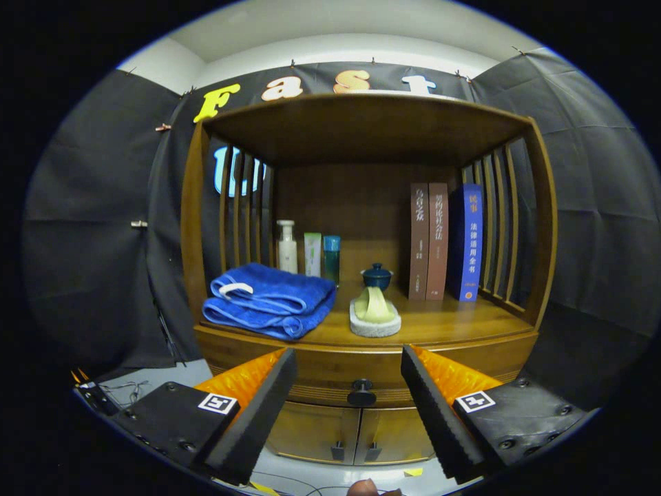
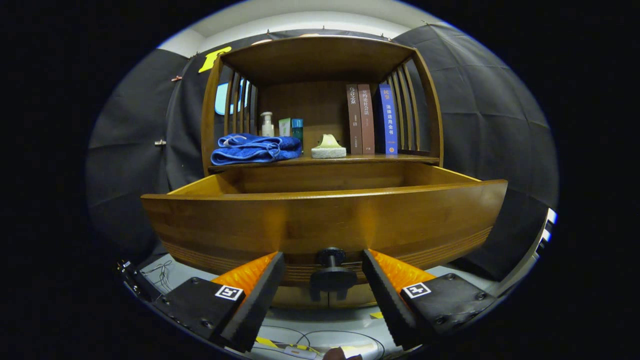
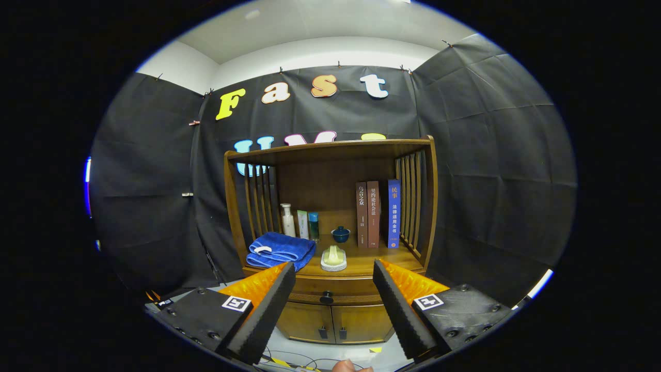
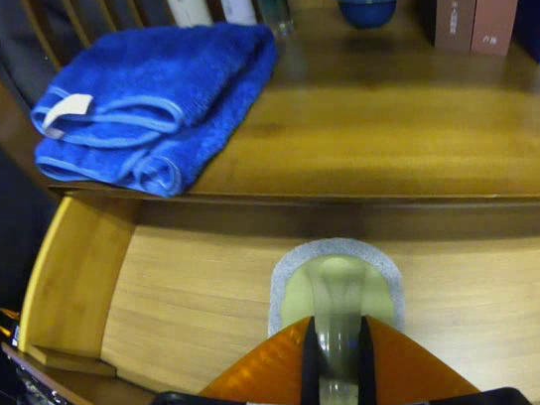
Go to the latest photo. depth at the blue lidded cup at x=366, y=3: 25 cm
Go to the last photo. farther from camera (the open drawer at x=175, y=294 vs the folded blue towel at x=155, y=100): the open drawer
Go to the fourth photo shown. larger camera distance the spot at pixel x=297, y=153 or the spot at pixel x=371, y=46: the spot at pixel x=371, y=46
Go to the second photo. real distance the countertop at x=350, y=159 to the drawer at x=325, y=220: 20 cm
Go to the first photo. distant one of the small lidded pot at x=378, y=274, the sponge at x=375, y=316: the small lidded pot
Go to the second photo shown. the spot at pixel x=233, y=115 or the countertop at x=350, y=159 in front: the countertop at x=350, y=159
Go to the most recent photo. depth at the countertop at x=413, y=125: 19 cm
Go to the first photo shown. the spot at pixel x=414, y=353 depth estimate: 12 cm
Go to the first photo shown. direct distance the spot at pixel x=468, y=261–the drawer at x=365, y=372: 30 cm
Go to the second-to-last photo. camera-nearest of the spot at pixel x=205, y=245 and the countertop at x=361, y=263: the countertop at x=361, y=263
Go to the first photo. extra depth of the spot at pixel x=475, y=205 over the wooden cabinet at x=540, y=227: 15 cm
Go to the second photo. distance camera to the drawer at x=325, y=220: 13 cm
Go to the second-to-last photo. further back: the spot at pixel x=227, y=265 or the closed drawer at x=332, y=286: the spot at pixel x=227, y=265
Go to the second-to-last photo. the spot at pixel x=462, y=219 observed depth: 73 cm
